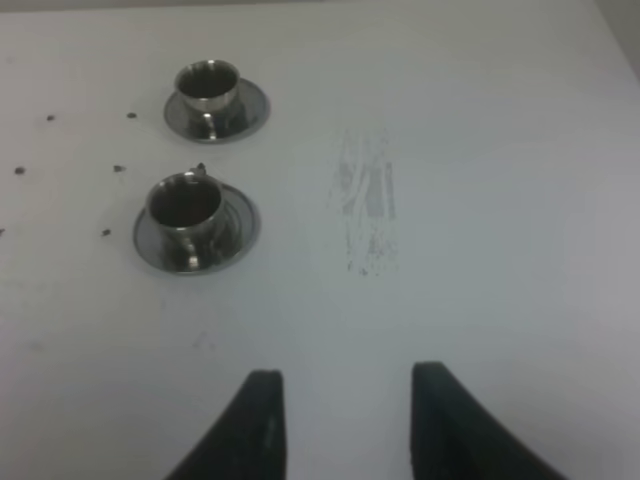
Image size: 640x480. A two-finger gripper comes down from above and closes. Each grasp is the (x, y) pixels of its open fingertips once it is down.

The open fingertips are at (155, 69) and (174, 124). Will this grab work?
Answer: No

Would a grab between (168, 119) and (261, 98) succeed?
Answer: Yes

